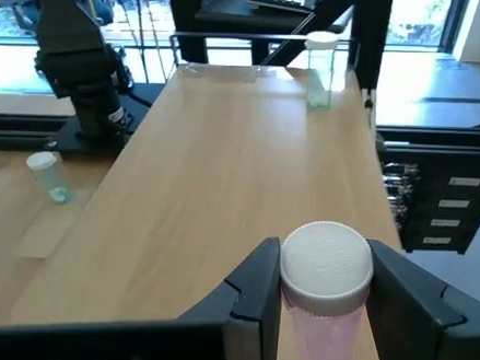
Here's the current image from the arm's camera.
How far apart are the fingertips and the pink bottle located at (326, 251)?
7 mm

